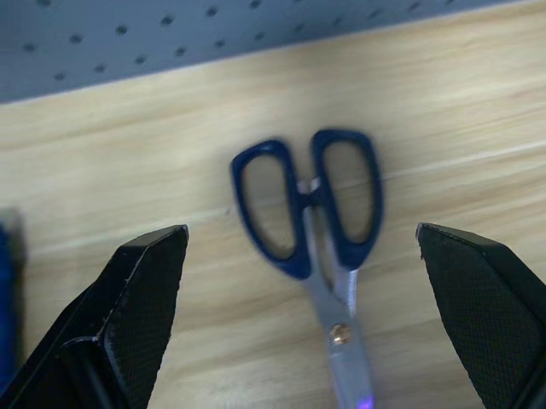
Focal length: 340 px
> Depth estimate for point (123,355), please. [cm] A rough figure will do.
6 cm.
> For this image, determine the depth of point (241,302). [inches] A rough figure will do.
7 in.
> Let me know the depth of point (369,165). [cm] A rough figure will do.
19 cm.
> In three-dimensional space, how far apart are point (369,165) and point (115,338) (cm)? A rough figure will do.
16 cm.
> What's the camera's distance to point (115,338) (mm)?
61 mm.
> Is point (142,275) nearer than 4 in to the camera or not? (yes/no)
Yes.
